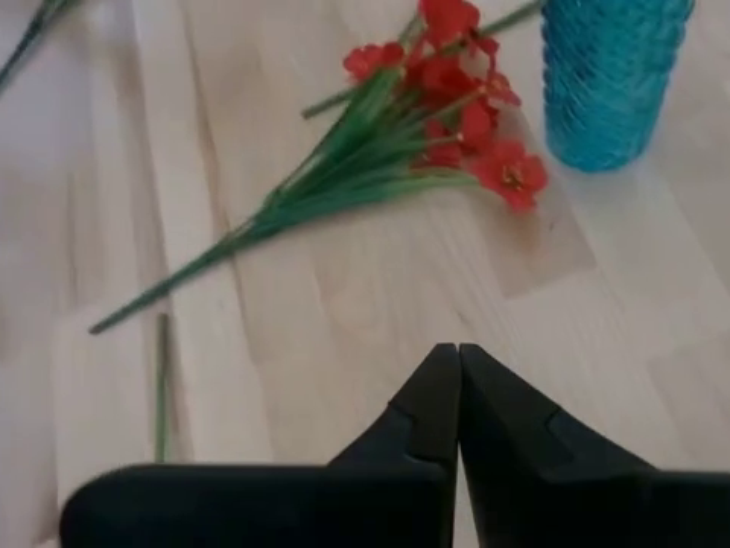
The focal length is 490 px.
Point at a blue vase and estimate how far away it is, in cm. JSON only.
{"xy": [613, 38], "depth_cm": 16.9}
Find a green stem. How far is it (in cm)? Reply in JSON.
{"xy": [342, 96], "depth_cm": 31.1}
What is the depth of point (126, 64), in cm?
37.6
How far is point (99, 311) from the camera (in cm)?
31.5
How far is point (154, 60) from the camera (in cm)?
36.9
